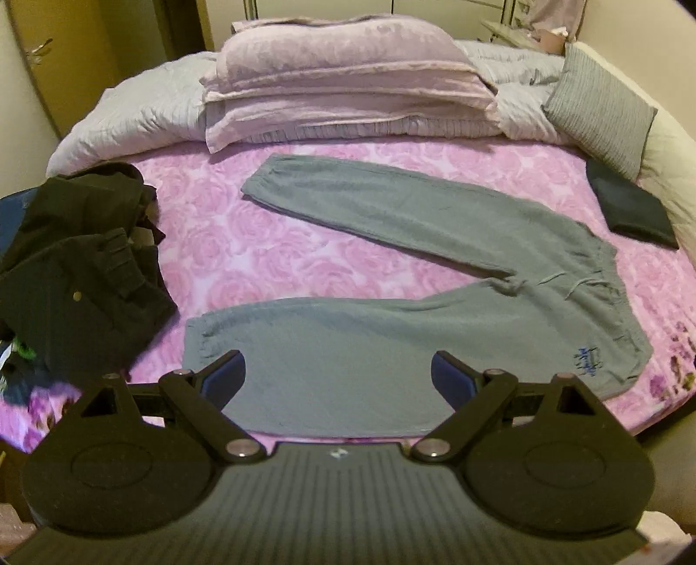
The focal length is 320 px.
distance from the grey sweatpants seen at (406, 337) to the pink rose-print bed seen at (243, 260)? 315 millimetres
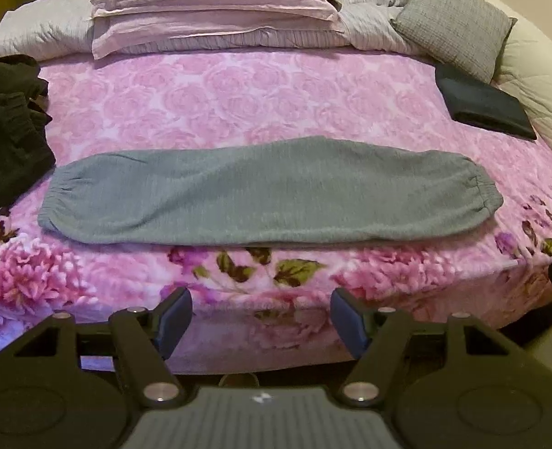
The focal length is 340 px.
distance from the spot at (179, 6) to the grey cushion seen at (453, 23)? 891 millimetres
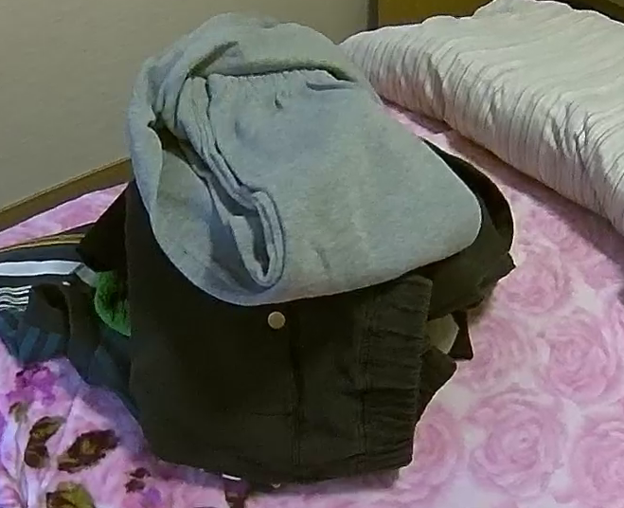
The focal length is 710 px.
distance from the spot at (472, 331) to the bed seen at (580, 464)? 205 millimetres
